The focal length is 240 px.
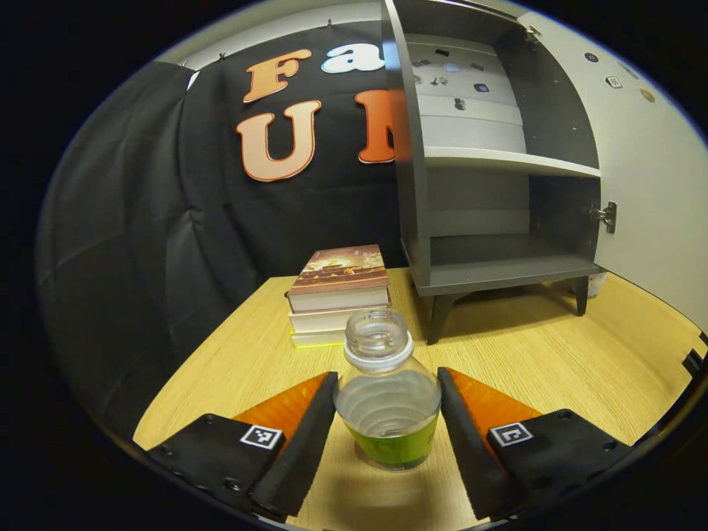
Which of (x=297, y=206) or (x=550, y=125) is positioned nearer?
(x=550, y=125)

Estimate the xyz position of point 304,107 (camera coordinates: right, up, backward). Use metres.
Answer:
(-0.188, 0.591, -0.605)

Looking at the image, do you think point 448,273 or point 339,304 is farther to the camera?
point 339,304

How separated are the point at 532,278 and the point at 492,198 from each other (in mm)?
293

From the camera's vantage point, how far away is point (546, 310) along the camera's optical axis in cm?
36.0

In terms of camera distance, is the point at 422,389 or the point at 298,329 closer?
the point at 422,389

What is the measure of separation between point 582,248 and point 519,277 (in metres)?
0.218

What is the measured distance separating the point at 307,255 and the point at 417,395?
0.737 meters

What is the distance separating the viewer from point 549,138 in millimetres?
330

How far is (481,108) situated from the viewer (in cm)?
41.1

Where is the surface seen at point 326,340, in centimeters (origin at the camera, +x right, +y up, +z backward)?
(-5.2, -14.9, -39.6)

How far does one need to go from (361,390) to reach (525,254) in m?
0.401

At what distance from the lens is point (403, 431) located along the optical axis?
99 mm

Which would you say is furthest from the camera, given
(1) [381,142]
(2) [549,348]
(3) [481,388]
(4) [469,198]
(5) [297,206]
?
(5) [297,206]

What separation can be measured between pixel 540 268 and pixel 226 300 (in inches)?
38.68

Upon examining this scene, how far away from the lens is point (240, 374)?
1.098 ft

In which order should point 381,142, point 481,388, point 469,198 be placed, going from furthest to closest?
point 381,142
point 469,198
point 481,388

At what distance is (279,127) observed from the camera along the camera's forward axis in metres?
0.648

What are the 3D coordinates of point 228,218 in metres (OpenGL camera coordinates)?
(-0.502, 0.208, -0.828)

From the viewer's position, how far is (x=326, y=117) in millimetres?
617

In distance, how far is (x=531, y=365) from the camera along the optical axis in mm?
248

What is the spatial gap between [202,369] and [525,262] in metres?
0.621

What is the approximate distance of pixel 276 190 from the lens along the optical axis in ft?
2.393
